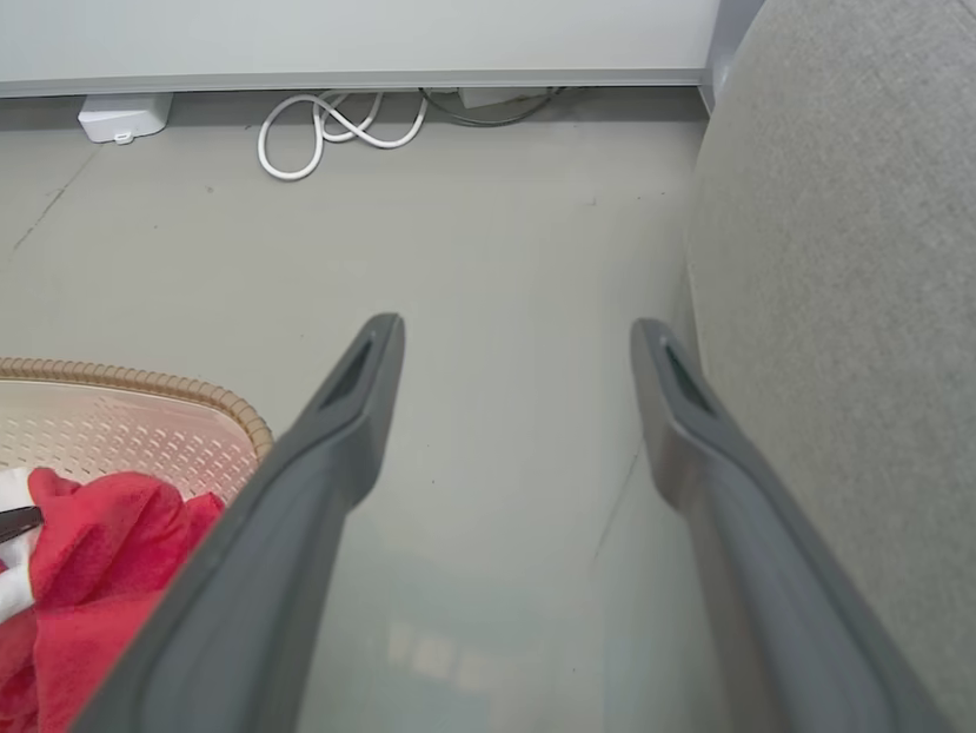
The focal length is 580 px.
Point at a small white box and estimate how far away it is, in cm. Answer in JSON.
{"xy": [125, 117], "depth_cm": 68.5}
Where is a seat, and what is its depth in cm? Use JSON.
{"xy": [951, 239], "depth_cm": 15.3}
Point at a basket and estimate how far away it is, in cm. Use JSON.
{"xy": [32, 372], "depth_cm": 31.3}
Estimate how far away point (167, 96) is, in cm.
72.6
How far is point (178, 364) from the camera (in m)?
0.50
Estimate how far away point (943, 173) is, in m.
0.16
